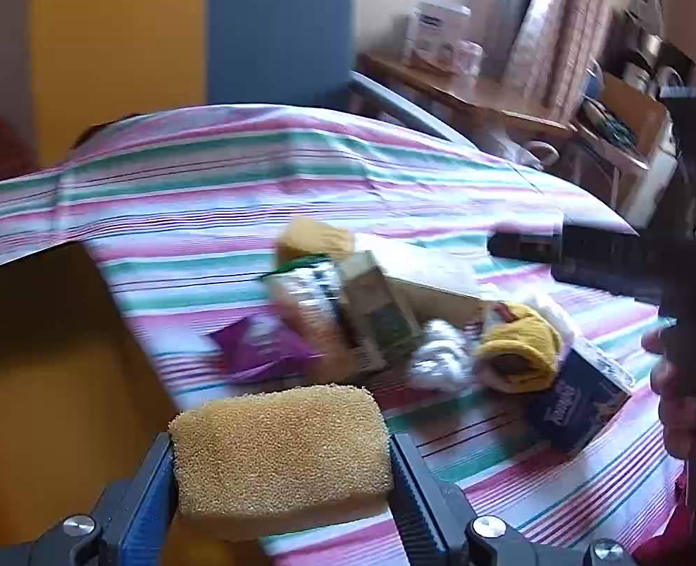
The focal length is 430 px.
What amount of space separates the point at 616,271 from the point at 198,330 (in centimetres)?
25.6

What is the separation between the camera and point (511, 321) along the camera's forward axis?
0.298 metres

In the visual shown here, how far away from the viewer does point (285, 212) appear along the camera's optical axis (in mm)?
429

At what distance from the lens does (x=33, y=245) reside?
12.38 inches

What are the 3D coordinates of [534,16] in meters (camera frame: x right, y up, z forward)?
(0.737, 1.007, 1.308)

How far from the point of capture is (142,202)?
39.1cm

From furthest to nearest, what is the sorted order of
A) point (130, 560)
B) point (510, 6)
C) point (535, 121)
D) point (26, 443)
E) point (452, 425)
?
point (510, 6)
point (535, 121)
point (452, 425)
point (26, 443)
point (130, 560)

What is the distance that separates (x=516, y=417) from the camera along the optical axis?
0.290 metres

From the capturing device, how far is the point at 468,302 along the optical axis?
1.027ft

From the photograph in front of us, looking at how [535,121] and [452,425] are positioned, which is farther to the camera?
[535,121]

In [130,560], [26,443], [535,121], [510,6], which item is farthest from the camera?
[510,6]

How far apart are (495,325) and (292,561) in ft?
0.691

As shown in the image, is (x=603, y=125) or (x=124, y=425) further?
(x=603, y=125)

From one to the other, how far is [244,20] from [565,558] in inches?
39.94

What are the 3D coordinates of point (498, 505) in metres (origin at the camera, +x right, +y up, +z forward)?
(0.097, -0.131, 0.230)

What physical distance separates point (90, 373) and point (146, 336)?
48 millimetres

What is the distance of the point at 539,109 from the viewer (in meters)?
1.298

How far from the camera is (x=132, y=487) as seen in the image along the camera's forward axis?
77mm

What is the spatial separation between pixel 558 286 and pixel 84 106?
906mm

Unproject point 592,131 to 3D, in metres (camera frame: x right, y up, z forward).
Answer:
(1.044, 0.649, 1.546)

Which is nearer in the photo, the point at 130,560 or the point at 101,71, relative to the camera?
the point at 130,560

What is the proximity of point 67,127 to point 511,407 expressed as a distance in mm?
930

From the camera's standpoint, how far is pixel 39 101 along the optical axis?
67.6cm
